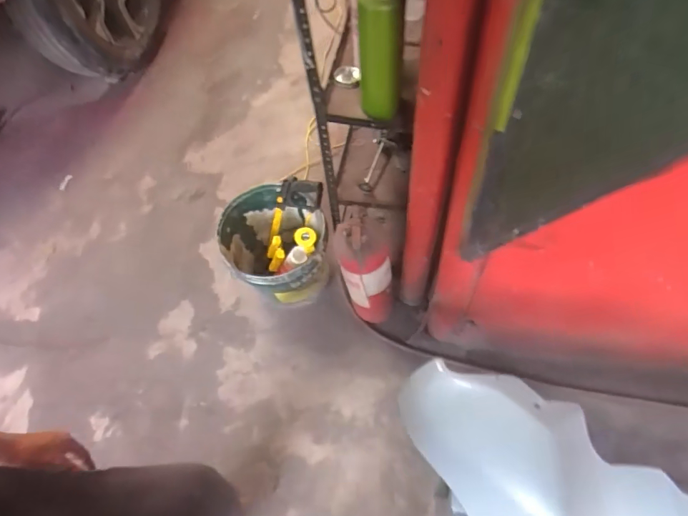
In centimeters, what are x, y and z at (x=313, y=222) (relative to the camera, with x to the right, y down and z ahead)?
(-8.5, -10.0, 125.3)

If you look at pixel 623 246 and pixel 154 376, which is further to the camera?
pixel 154 376

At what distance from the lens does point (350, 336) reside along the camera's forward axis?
4.469 feet

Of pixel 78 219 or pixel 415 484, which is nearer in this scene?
pixel 415 484

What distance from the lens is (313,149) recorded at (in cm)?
177.1

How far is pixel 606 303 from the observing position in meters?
0.947

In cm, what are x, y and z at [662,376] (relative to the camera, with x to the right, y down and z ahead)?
(88.1, 32.7, 115.2)

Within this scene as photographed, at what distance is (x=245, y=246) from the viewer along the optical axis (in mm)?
1355

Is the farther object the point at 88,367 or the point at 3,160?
the point at 3,160

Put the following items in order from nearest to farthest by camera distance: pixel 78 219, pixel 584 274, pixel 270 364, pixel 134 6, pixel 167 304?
pixel 584 274, pixel 270 364, pixel 167 304, pixel 78 219, pixel 134 6

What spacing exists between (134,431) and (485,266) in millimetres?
1098

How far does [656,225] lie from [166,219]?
1494mm

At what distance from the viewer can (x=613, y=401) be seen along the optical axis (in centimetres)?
115.5

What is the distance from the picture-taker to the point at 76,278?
1.595 m

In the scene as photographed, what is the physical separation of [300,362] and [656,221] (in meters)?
0.988

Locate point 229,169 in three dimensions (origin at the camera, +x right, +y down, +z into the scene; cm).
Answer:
(-44.7, -34.9, 175.8)

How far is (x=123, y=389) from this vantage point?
1.369 m

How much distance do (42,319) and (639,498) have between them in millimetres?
1727

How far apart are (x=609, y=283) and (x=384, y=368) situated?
0.656m

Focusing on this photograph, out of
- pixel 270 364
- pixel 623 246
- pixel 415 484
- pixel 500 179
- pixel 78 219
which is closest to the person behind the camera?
pixel 500 179

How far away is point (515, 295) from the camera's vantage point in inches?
39.18

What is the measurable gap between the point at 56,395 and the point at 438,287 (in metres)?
1.216

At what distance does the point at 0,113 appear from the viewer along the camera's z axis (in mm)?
1889
